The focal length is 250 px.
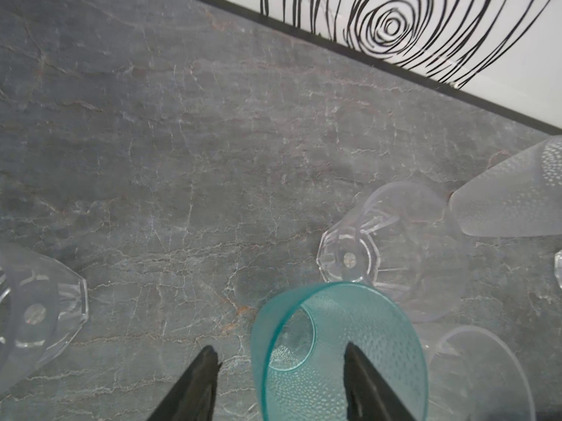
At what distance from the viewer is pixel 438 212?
0.286 m

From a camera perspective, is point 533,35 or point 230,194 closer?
point 230,194

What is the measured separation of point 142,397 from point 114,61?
268mm

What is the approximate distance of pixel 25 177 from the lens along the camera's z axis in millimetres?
199

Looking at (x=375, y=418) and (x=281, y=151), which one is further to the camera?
(x=281, y=151)

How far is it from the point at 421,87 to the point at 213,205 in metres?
0.300

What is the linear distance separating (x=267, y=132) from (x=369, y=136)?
0.118 meters

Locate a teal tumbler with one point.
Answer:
[305,393]

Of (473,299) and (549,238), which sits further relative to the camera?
(549,238)

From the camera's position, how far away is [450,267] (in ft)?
0.903

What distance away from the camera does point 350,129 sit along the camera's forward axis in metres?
0.286

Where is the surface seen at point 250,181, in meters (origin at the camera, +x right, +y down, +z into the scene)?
(-0.029, -0.026, 0.243)

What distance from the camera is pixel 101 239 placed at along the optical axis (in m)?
0.201

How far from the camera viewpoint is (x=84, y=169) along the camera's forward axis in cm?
21.0

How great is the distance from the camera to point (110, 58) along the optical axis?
23.8 cm

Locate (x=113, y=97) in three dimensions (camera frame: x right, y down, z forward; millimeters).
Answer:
(-151, -95, 230)

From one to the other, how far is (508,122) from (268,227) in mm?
372

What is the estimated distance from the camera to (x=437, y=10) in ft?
0.975
